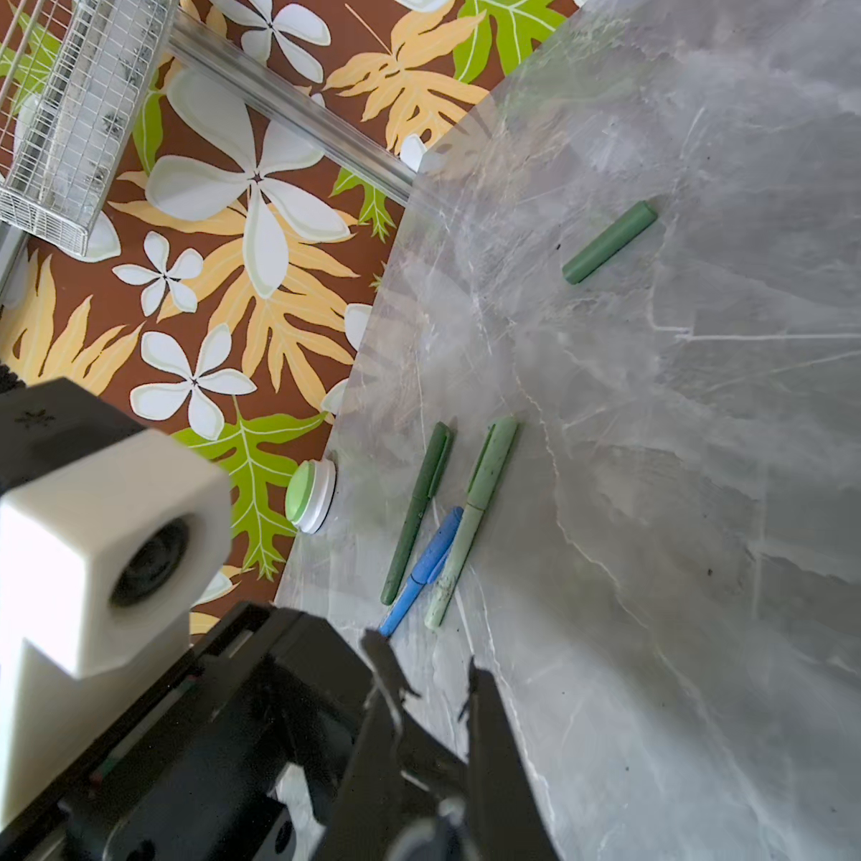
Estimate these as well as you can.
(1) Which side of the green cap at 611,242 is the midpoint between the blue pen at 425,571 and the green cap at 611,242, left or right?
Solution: left
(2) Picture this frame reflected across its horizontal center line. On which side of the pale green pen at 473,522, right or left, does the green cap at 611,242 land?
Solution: right
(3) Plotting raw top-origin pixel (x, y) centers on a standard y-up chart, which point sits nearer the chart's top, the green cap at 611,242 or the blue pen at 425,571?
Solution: the blue pen
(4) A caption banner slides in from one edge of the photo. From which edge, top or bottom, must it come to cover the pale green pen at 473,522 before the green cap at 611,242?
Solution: bottom
